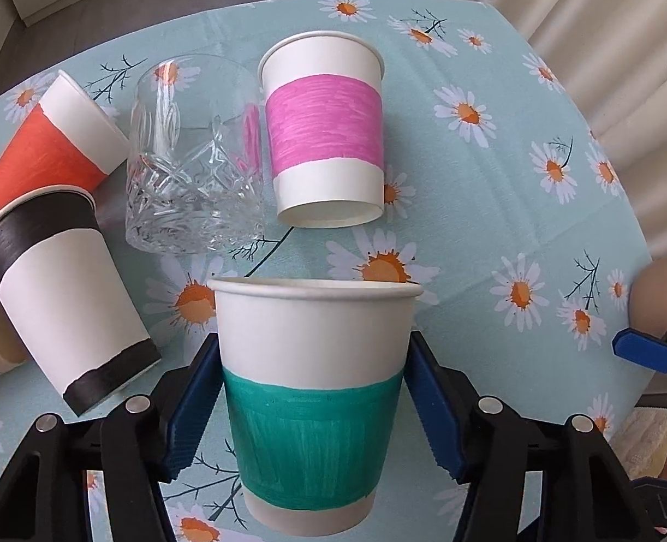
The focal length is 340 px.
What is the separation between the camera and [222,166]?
132mm

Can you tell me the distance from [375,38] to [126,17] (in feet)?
3.361

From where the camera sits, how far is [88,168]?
0.439ft

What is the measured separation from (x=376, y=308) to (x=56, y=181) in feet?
0.526

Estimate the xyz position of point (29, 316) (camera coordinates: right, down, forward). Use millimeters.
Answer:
(-125, 21, 97)

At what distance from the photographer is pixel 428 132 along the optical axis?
0.227 m

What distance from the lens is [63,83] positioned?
11.0cm

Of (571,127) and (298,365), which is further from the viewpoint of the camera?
(571,127)

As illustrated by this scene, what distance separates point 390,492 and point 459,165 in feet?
0.727

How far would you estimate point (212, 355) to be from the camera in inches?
4.00

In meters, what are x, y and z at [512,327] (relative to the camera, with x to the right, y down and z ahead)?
(0.121, 0.039, 0.203)

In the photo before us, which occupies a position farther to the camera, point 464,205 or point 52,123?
point 464,205

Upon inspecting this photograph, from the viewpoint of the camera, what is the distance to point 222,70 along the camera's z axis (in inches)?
5.31

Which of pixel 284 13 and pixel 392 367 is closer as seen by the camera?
pixel 392 367

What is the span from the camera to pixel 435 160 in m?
0.222

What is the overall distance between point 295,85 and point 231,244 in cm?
8.7

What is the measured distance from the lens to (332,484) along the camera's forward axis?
0.089 meters

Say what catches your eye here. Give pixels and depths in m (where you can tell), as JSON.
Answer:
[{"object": "green band", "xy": [315, 396]}, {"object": "red-banded cup", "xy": [52, 146], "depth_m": 0.113}, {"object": "pink-banded cup", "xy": [322, 136], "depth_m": 0.143}, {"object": "cut-glass tumbler", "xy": [194, 161]}, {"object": "black-banded cup", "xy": [59, 293], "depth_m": 0.103}]
